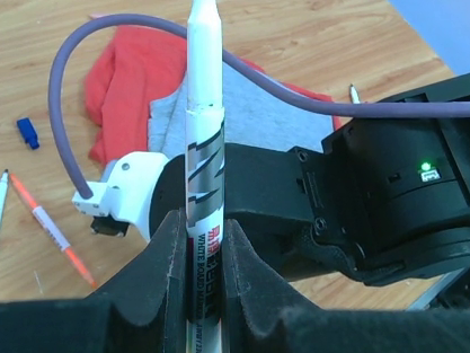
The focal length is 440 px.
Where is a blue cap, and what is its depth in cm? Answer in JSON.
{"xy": [26, 130], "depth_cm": 44.1}
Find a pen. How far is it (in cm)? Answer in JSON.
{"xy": [41, 215], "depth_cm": 40.6}
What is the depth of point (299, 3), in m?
0.698
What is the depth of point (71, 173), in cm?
26.2
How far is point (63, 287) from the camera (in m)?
0.390
